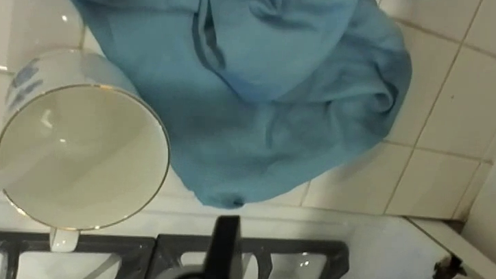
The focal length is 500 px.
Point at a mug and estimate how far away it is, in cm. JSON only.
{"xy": [79, 116], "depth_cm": 28.6}
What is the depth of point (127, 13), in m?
0.337
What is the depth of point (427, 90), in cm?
50.5
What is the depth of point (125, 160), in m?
0.297
